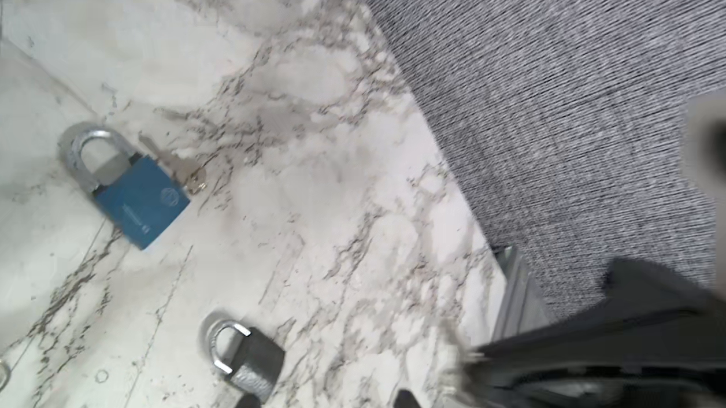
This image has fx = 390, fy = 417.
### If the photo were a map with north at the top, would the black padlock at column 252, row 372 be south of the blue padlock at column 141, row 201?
yes

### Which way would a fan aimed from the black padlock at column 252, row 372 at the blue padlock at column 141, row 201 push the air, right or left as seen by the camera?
left

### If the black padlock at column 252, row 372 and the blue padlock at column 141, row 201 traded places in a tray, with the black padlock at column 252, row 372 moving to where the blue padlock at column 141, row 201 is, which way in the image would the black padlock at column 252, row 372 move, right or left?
left

